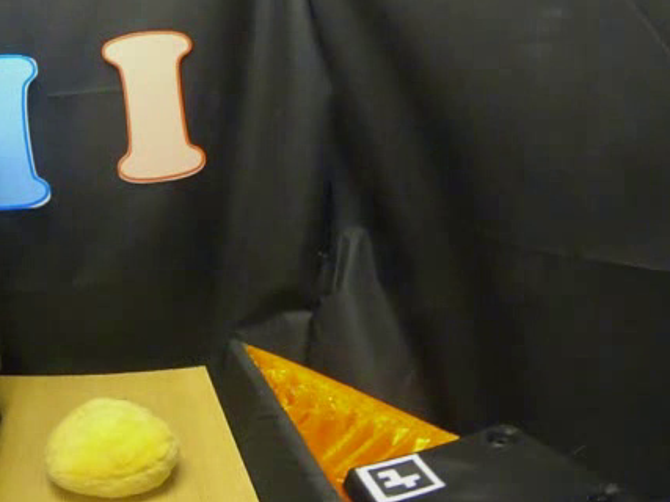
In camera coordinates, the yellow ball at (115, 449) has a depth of 50 cm.
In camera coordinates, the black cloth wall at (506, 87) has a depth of 61 cm.
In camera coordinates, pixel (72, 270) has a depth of 84 cm.
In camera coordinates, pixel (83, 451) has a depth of 49 cm.
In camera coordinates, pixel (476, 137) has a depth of 66 cm.
